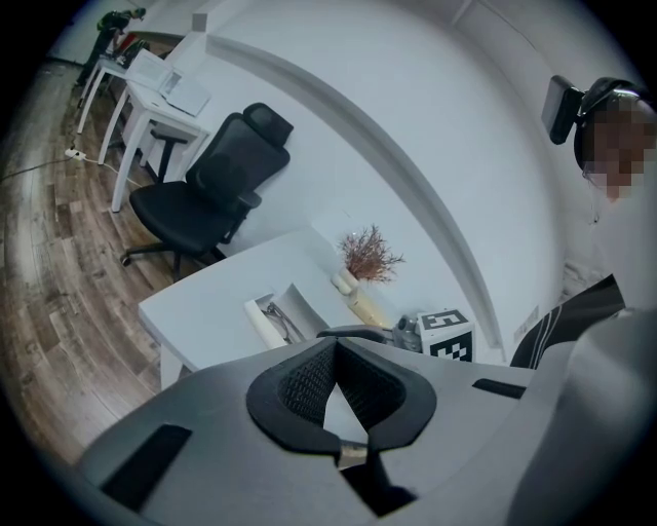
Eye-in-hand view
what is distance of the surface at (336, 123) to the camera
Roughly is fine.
Approx. 81 cm.
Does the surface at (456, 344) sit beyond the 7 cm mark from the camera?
Yes.
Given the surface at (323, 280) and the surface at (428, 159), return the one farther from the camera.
The surface at (428, 159).
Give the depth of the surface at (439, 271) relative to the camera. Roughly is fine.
Approx. 111 cm.
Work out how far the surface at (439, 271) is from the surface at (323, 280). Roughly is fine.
Approx. 106 cm.
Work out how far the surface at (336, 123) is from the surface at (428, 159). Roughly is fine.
Approx. 63 cm.
